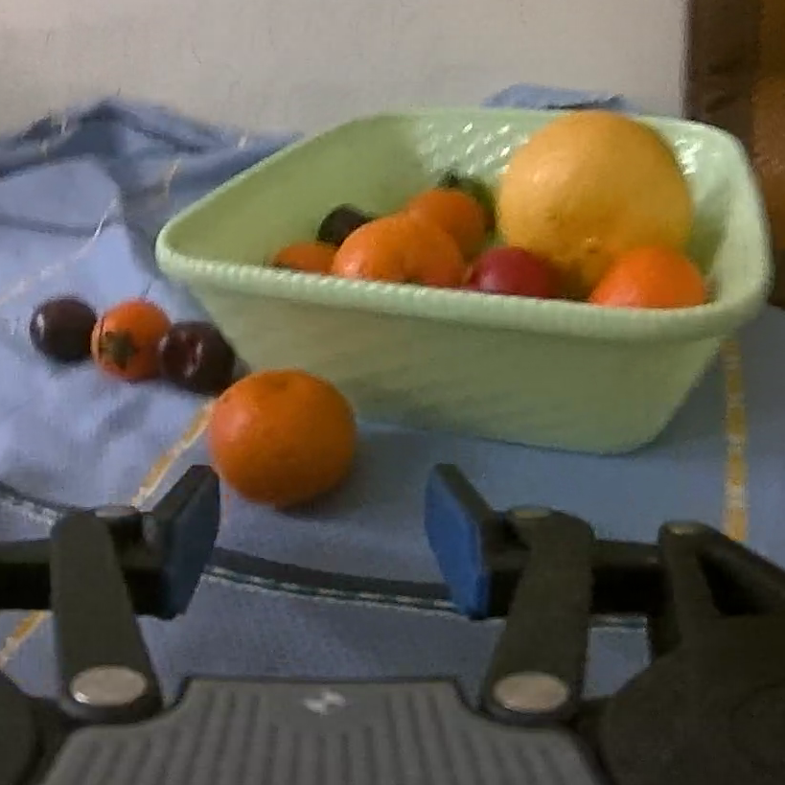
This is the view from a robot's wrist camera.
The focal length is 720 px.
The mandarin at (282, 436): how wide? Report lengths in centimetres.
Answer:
~3.9 centimetres.
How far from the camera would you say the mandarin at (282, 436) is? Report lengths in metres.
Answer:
~0.176 metres.
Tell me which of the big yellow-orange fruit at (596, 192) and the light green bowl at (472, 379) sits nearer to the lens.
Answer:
The light green bowl.
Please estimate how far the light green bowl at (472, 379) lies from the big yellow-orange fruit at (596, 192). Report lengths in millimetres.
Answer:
~79 millimetres.
